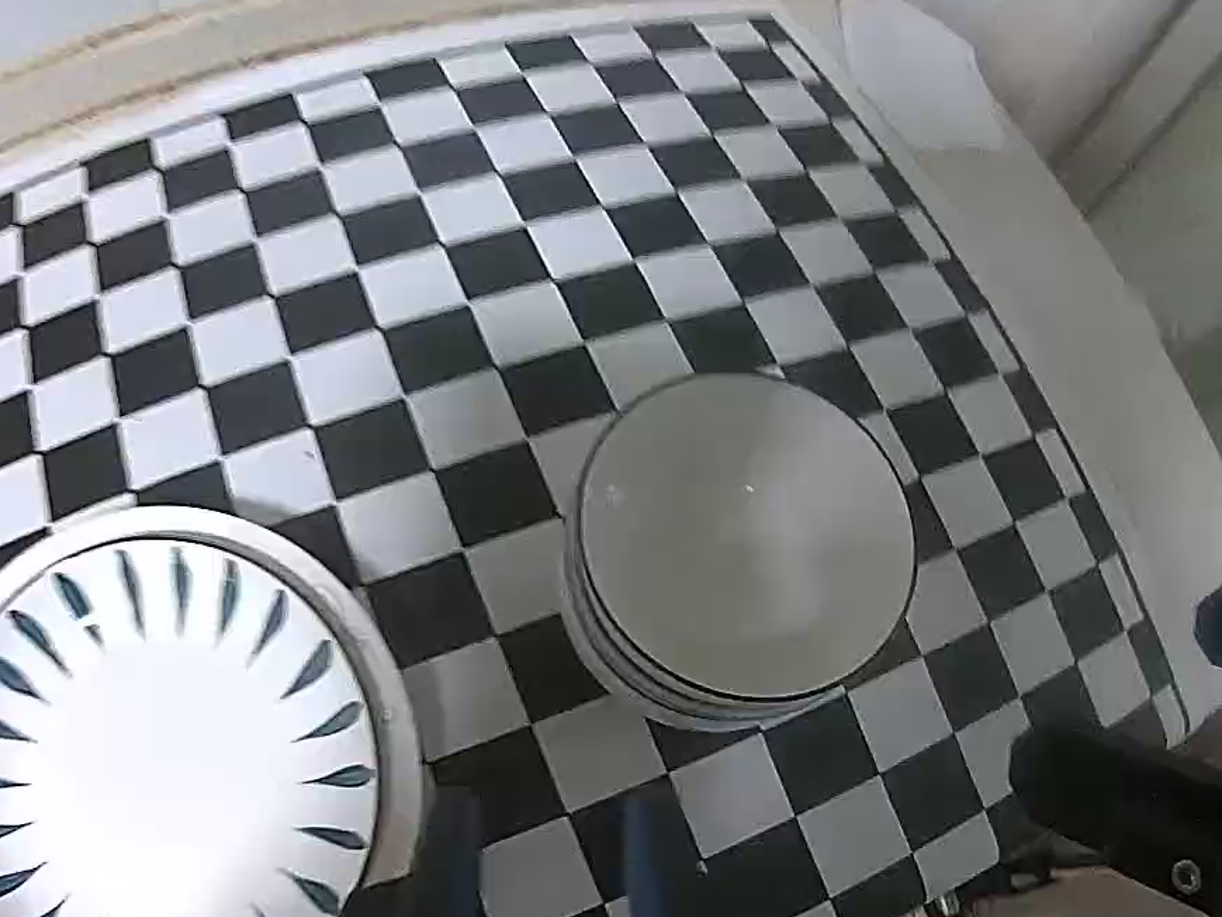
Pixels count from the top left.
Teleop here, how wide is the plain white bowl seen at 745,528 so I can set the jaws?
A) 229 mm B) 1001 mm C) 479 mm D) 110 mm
D
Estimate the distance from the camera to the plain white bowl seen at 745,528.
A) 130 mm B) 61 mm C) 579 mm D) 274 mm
D
